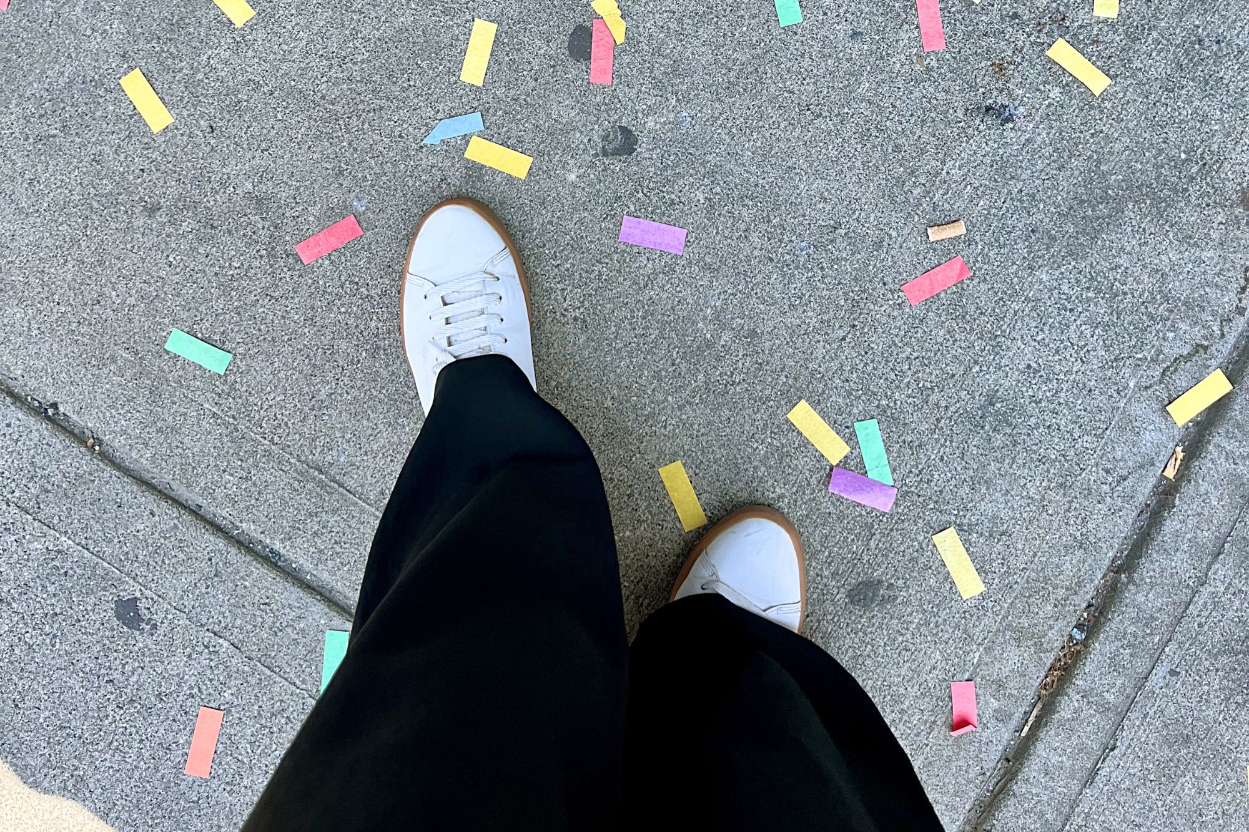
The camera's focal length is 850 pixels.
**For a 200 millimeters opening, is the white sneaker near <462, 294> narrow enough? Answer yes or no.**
Yes.

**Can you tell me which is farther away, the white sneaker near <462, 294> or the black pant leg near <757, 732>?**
The white sneaker.

